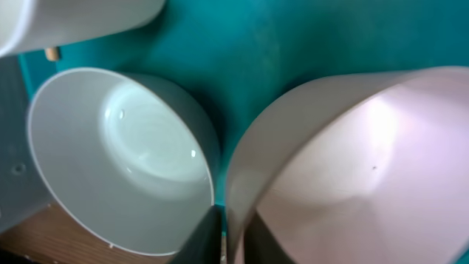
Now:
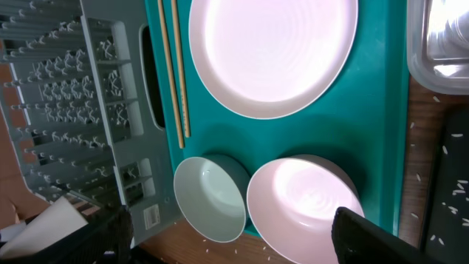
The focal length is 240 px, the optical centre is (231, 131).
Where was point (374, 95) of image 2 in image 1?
out of view
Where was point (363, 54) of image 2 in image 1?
out of view
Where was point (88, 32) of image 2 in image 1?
out of view
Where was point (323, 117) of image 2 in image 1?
out of view
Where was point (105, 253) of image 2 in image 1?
on the gripper
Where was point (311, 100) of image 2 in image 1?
out of view
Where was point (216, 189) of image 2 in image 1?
[135, 148]
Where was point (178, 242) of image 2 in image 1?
[57, 234]
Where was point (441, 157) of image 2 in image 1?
out of view
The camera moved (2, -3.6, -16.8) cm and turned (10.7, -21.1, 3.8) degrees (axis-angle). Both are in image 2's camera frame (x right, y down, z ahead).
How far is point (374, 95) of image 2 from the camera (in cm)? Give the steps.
In image 1: out of view, so can't triangulate
Estimated depth ≈ 21.8 cm
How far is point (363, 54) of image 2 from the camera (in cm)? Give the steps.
In image 1: out of view, so can't triangulate
Estimated depth ≈ 21.5 cm
